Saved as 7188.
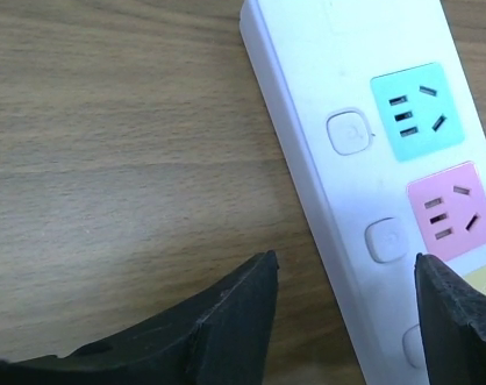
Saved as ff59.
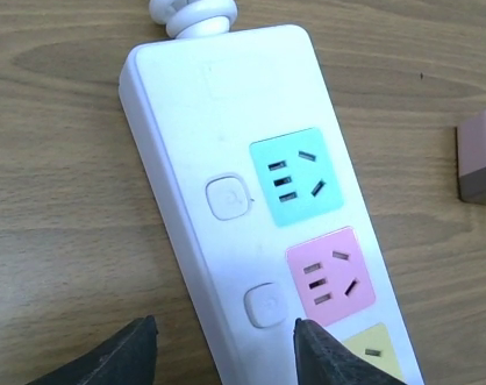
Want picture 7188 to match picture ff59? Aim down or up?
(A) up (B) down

A

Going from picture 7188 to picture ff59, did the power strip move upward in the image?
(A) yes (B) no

B

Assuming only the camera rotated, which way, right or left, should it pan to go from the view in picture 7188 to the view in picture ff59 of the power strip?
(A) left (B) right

B

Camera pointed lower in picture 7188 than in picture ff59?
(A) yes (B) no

A

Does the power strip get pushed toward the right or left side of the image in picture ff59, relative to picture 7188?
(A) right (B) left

B

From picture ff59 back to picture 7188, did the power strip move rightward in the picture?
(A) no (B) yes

B

